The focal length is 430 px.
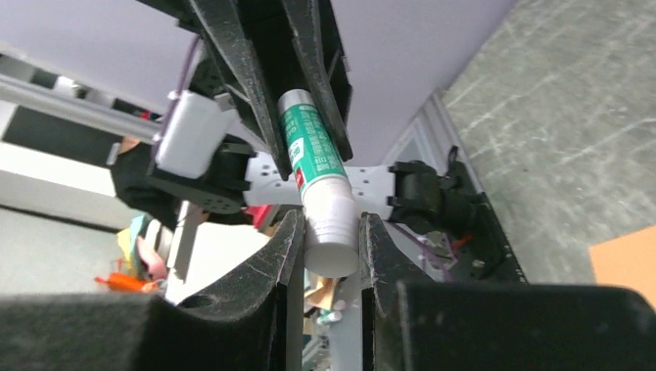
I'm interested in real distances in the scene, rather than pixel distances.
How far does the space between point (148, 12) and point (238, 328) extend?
0.784 m

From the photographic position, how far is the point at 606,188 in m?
0.451

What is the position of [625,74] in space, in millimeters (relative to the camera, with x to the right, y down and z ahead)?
(346, -129, 463)

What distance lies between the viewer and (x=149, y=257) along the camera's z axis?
3124 millimetres

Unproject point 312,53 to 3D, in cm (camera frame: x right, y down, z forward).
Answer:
(-0.7, -5.8, 18.6)

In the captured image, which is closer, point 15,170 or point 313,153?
point 313,153

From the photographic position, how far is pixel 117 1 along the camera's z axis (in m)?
0.698

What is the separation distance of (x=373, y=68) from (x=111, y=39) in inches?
18.17

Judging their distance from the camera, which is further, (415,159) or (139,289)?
(139,289)

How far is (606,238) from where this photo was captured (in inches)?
17.23

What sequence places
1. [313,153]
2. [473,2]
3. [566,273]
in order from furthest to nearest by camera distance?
[473,2]
[566,273]
[313,153]

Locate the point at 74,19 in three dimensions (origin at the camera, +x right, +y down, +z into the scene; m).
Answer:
(-0.420, -0.277, 0.718)

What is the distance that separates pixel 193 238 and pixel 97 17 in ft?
1.643

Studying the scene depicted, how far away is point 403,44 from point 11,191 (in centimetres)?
321.7

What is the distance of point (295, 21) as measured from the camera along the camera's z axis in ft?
0.618

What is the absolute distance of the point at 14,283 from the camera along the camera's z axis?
9.180 feet

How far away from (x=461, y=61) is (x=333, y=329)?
613 mm

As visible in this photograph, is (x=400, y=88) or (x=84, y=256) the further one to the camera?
(x=84, y=256)

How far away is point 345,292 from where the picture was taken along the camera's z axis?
92.2cm

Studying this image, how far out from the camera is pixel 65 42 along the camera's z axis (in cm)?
74.9

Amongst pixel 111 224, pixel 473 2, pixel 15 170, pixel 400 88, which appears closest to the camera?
pixel 473 2

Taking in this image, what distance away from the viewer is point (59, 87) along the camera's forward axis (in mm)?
916

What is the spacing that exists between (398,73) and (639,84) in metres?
0.417
